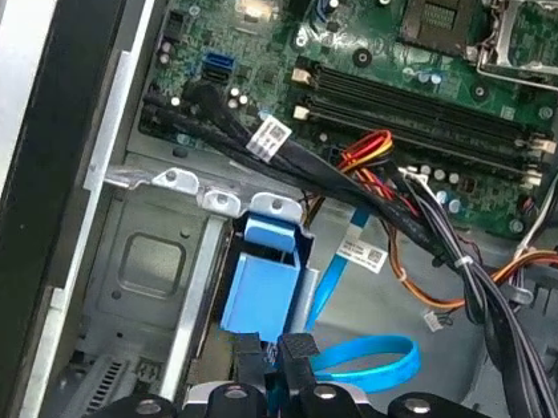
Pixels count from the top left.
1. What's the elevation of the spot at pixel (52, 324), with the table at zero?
roughly 16.6 centimeters
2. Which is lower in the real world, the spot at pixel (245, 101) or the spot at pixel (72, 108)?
the spot at pixel (245, 101)
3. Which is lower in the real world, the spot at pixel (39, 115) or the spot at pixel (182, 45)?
the spot at pixel (182, 45)
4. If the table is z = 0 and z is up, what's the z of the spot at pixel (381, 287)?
roughly 0.0 centimeters
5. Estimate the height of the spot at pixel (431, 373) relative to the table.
roughly 0.0 centimeters
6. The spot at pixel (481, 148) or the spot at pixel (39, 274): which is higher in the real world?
the spot at pixel (39, 274)
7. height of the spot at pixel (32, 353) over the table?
roughly 16.8 centimeters
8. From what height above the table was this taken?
roughly 32.9 centimeters
